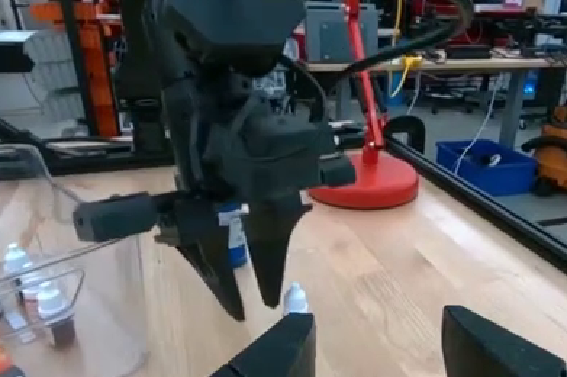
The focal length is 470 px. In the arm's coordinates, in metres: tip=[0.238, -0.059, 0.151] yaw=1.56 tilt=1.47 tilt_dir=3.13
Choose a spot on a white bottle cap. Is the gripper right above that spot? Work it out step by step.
White bottle cap: at (293, 299)
Where the gripper would land: below the picture
Offset right in the picture ≈ -0.043 m
Offset up in the picture ≈ 0.212 m
Picture right, in the arm's axes = (cos(yaw), sin(yaw)) = (cos(1.56), sin(1.56)) = (0.011, 1.000)
Picture up, in the arm's axes = (-sin(yaw), cos(yaw)) = (-1.000, 0.011)
Move = offset right · picture right + offset up · picture up = -0.043 · (0.011, 1.000) + 0.212 · (-1.000, 0.011) = (-0.212, -0.041) m
Target = tip + move = (0.238, -0.059) + (-0.212, -0.041) = (0.026, -0.100) m
Length of the move = √((-0.212)² + (-0.041)²) = 0.216 m
Lined up (within 0.02 m)? 0.216 ≥ 0.02, so no
